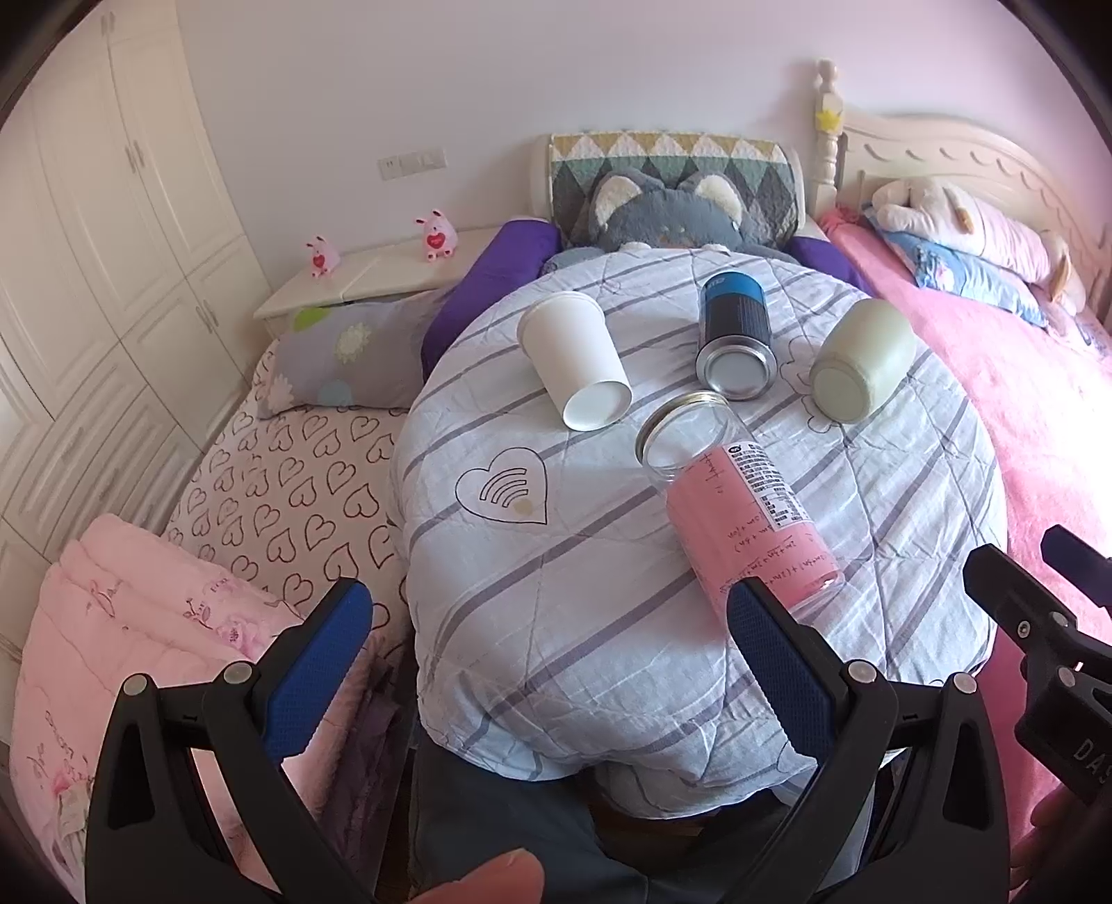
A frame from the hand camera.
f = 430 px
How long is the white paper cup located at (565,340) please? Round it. 0.11 m
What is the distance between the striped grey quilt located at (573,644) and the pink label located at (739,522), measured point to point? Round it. 0.11 m
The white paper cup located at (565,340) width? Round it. 0.06 m
